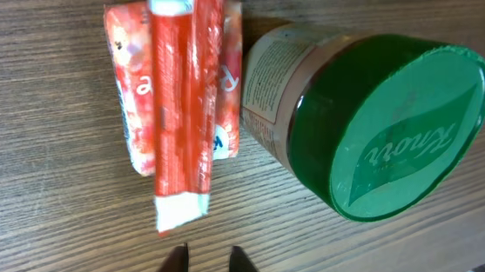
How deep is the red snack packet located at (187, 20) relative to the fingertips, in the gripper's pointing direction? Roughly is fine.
34 mm
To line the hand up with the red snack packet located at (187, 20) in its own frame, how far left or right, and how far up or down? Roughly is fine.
left: 7 mm, then up: 73 mm
